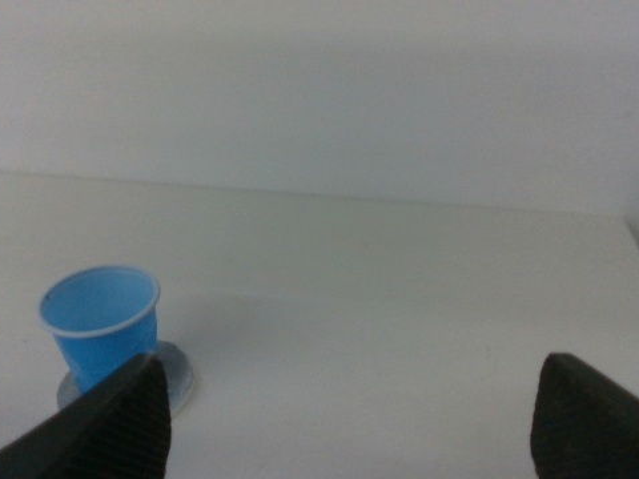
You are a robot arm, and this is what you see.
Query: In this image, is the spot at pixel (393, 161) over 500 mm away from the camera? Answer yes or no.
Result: yes
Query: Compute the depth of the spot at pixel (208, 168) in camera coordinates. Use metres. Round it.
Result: 0.66 m
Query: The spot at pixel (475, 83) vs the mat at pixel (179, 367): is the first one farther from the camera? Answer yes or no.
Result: yes
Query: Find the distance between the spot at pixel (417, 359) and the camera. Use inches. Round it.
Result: 17 in
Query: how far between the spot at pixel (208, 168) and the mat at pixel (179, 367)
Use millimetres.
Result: 292 mm
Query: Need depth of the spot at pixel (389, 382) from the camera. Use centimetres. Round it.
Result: 42 cm
